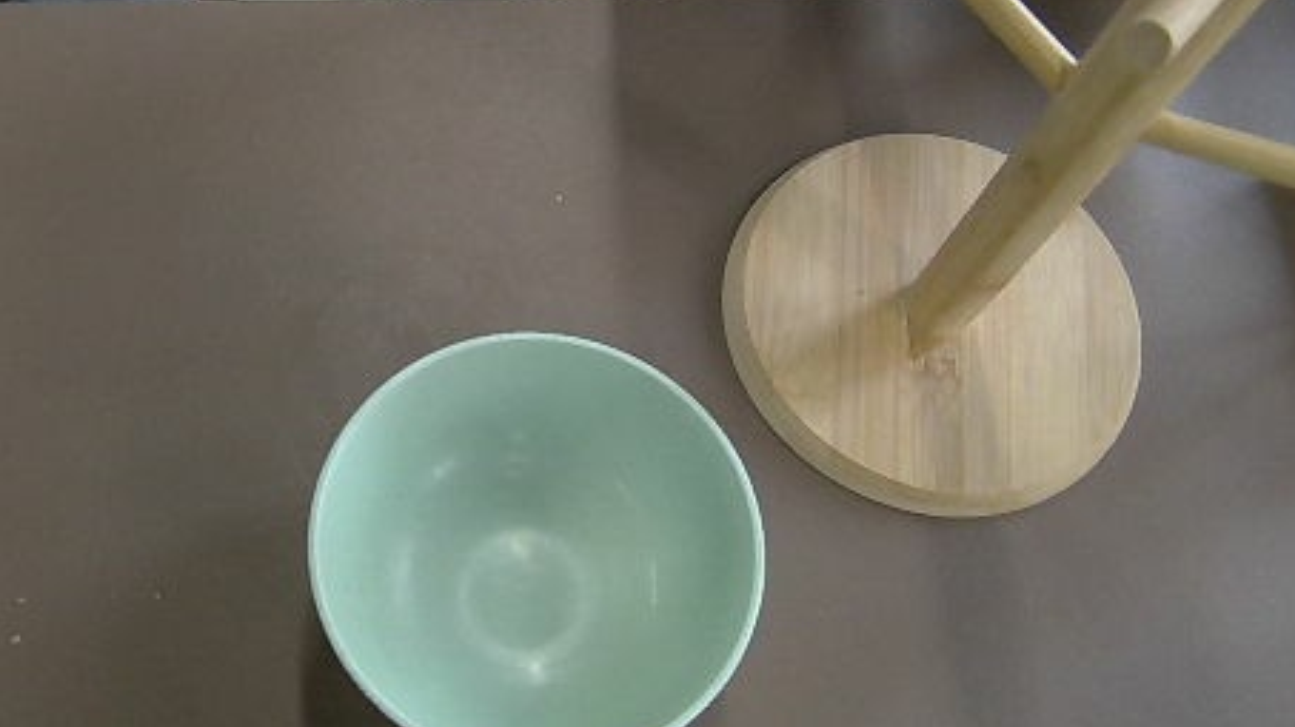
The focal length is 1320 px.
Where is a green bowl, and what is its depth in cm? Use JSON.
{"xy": [534, 563], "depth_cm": 43.0}
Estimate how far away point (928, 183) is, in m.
0.49
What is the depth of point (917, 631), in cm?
43.8
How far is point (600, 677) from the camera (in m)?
0.41
